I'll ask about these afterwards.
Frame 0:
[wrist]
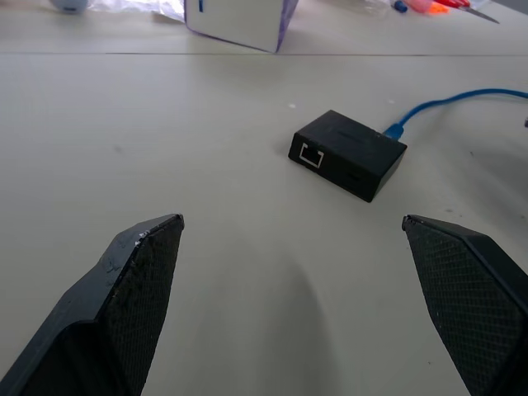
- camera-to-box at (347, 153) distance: 17.4 centimetres
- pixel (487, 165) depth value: 22.3 centimetres
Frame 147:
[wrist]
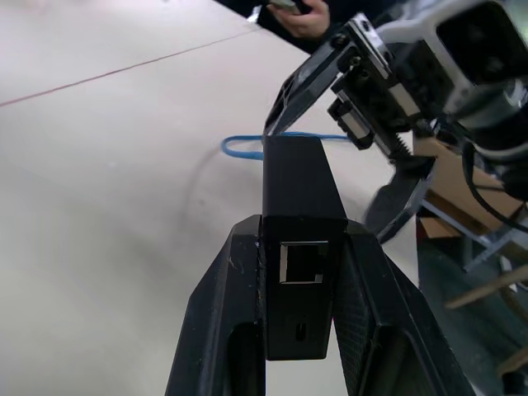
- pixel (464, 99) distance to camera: 19.6 centimetres
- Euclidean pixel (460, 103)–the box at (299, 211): 17.8 centimetres
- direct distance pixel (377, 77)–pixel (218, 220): 14.2 centimetres
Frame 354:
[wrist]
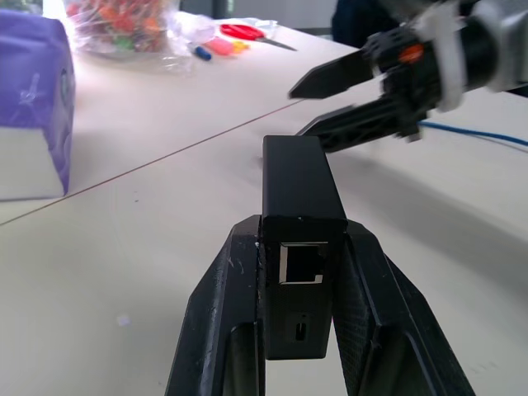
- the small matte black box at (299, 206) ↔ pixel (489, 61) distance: 19.2 centimetres
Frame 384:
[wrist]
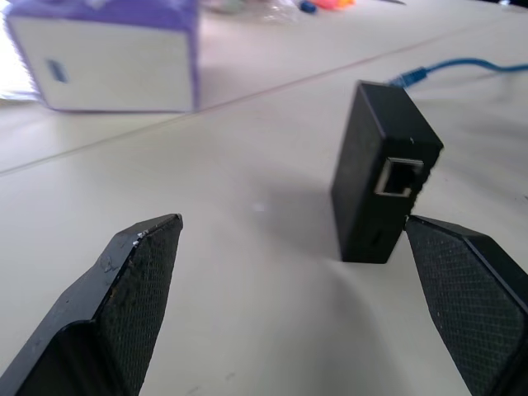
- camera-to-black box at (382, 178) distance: 11.3 centimetres
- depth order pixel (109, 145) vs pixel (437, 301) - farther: Pixel (109, 145)
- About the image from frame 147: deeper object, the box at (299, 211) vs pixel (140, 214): Pixel (140, 214)
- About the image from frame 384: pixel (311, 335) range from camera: 11.6 centimetres
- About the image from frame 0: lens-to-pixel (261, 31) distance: 26.7 centimetres
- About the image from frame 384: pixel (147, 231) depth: 7.8 centimetres
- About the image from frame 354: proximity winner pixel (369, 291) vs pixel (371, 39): Pixel (369, 291)
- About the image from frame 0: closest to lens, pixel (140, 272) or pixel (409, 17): Pixel (140, 272)
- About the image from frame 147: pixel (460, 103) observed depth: 20.0 centimetres
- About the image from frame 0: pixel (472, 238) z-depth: 7.2 centimetres
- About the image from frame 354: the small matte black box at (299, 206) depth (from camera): 7.8 centimetres
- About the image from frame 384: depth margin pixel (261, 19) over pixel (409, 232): 29.4 centimetres
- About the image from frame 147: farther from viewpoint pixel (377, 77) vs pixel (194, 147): Pixel (194, 147)
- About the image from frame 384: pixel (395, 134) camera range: 10.3 centimetres
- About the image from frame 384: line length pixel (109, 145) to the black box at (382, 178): 15.9 centimetres
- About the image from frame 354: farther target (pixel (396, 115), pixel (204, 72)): Pixel (204, 72)
